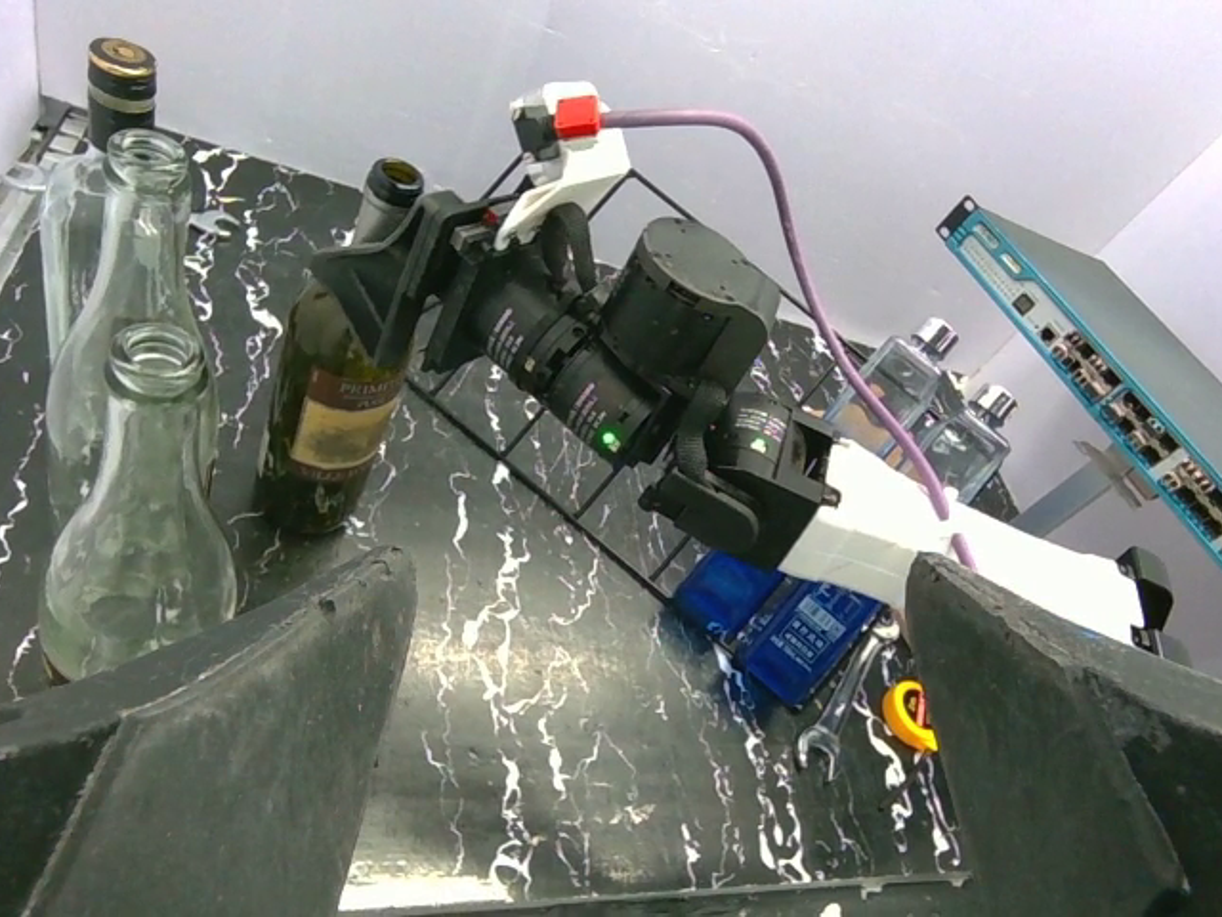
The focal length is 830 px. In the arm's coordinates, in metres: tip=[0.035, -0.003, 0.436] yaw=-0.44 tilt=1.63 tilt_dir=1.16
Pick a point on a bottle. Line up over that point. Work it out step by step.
Bottle: pixel (142, 568)
Where the gripper would land: below the image
Offset right in the image ≈ -0.121 m
Offset up in the image ≈ 0.116 m
Image right, in the arm's axes = (cos(yaw), sin(yaw)) = (cos(-0.44), sin(-0.44)) = (0.905, -0.426)
Image up, in the arm's axes = (-sin(yaw), cos(yaw)) = (0.426, 0.905)
Move = offset right · image right + offset up · image up = -0.121 · (0.905, -0.426) + 0.116 · (0.426, 0.905) = (-0.060, 0.157) m
Goal = tip + move = (0.035, -0.003) + (-0.060, 0.157) = (-0.025, 0.154) m
Distance to move = √((-0.060)² + 0.157²) = 0.168 m
Lined up already (within 0.02 m)? 0.168 ≥ 0.02, so no
